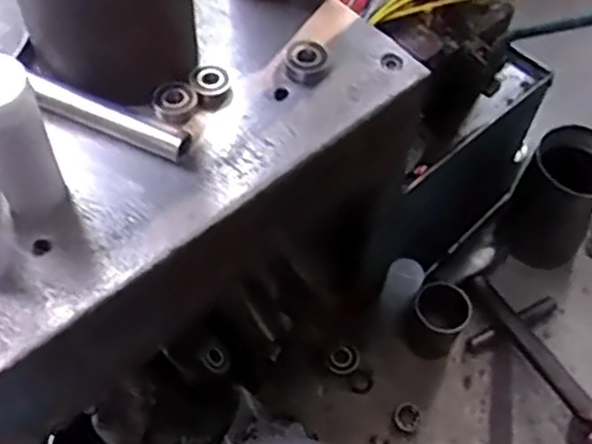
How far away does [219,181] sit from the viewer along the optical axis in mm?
548

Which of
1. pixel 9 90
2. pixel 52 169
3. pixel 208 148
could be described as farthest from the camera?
pixel 208 148

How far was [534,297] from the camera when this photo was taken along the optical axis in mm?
995

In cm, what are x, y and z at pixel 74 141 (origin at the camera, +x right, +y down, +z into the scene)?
(-16.7, -6.1, 54.9)

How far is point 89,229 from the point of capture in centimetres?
51.7

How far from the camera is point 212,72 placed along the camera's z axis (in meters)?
0.59

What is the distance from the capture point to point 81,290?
19.29 inches

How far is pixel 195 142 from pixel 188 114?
0.03 meters

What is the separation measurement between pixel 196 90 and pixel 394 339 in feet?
1.59

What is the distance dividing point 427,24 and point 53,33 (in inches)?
15.75

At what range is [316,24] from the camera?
63.8 cm

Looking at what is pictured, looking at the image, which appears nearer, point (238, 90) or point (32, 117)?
point (32, 117)

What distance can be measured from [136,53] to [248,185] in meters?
0.13

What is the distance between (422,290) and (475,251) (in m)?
0.17

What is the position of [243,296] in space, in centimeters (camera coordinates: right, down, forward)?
(-6.6, 9.4, 90.6)

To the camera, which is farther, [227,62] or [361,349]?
[361,349]

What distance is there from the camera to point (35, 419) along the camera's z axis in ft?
1.72

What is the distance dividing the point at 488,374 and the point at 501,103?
1.148ft

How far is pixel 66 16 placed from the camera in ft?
1.76

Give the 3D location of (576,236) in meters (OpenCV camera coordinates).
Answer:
(0.418, 0.022, 1.072)

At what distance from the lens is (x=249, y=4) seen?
664mm

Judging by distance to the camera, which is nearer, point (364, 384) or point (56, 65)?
point (56, 65)

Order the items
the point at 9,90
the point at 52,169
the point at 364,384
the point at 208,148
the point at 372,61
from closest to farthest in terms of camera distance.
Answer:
the point at 9,90 → the point at 52,169 → the point at 208,148 → the point at 372,61 → the point at 364,384
